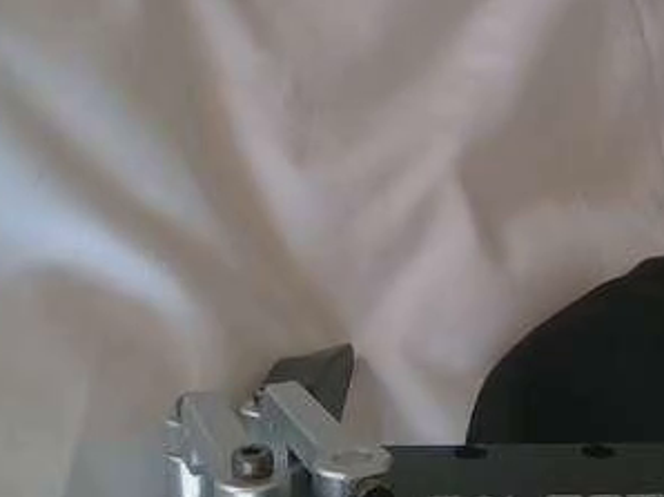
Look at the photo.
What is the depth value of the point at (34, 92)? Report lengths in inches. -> 8.2 in.
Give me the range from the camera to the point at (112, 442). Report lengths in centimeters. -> The camera is 16.8 cm from the point at (112, 442).
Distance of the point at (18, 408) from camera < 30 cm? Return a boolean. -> True
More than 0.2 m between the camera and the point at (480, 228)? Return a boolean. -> True
